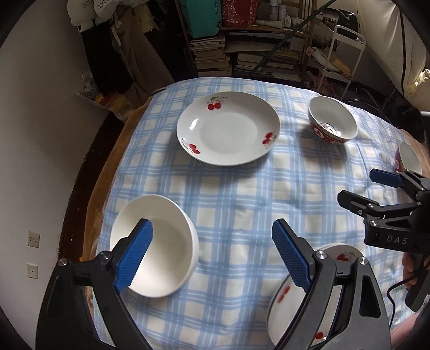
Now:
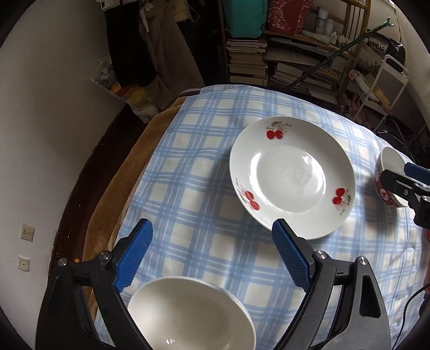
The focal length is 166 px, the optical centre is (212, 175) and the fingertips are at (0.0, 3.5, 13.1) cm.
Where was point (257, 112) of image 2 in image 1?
[203, 94]
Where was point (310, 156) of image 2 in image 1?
[244, 116]
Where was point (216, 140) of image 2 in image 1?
[173, 118]
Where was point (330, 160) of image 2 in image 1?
[260, 115]
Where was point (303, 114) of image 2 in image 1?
[240, 88]
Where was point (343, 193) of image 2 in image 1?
[271, 135]
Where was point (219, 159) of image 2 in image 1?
[174, 130]
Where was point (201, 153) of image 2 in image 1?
[163, 129]
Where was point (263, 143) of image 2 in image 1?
[205, 114]
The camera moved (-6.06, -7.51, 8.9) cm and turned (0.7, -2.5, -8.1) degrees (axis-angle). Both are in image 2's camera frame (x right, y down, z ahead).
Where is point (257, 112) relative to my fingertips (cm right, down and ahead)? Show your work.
Same point in image 1: (203, 94)
Lens distortion: too large to triangulate
Estimated depth ≈ 27.6 cm
Right of the camera ≈ 8.1 cm
Down from the camera ≈ -11.2 cm
From the fingertips = (right, down, depth) - fingertips = (8.1, -11.2, 27.6) - (0.0, 3.5, 13.1) = (8.1, -14.7, 14.5) cm
Between the fingers? no
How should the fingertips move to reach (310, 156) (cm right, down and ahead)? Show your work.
Same point in image 1: (244, 116)
Lens distortion: too large to triangulate
Estimated depth ≈ 22.7 cm
Right of the camera ≈ 15.3 cm
Down from the camera ≈ -3.0 cm
From the fingertips = (right, down, depth) - fingertips = (15.3, -3.0, 22.7) - (0.0, 3.5, 13.1) = (15.3, -6.5, 9.6) cm
Between the fingers? no
